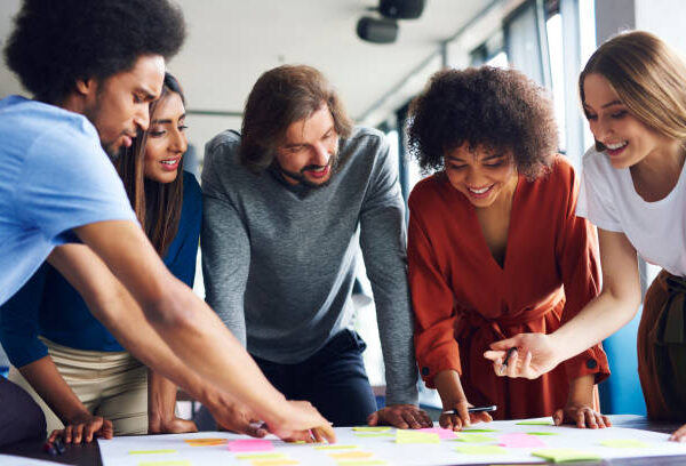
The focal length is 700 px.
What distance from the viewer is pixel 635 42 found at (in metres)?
1.42

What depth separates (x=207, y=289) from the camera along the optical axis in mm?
1644

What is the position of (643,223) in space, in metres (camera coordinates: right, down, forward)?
(0.65, -0.02, 1.51)

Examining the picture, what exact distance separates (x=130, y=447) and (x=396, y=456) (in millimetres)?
454

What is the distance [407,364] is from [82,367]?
746mm

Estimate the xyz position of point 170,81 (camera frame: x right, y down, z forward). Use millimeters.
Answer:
(-413, -363, 1677)

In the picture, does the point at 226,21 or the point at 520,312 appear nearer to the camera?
the point at 520,312

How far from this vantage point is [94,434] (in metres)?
1.31

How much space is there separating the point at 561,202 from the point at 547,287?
21cm

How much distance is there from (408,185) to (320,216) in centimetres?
524

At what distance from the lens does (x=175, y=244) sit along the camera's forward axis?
1.62 m

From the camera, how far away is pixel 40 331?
1.60 metres

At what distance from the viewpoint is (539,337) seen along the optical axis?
4.84 ft

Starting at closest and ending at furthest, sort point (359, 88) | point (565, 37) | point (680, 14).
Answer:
1. point (680, 14)
2. point (565, 37)
3. point (359, 88)

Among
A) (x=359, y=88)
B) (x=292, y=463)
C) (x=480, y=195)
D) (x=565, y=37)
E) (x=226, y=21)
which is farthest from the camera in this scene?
(x=359, y=88)

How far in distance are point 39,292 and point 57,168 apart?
2.30ft

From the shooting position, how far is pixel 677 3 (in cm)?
262

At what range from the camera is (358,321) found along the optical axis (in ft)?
21.1

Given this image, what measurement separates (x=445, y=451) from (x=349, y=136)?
2.86 feet

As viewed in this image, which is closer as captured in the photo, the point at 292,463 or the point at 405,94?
the point at 292,463

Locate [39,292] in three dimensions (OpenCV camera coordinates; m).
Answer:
(-0.65, 0.13, 1.49)

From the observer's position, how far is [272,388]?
40.8 inches

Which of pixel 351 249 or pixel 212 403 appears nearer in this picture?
pixel 212 403
